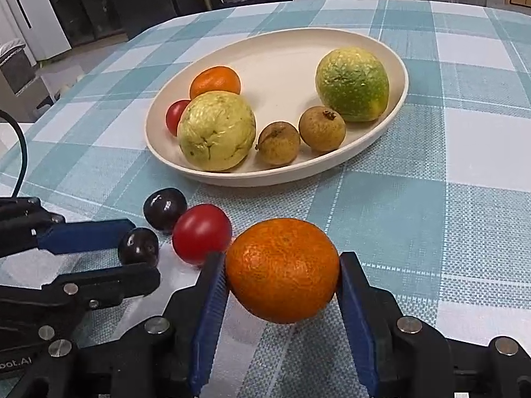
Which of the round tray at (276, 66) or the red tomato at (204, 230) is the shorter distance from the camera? red tomato
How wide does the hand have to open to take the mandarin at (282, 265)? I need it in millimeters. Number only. 37
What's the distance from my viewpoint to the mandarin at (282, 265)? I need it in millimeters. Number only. 103
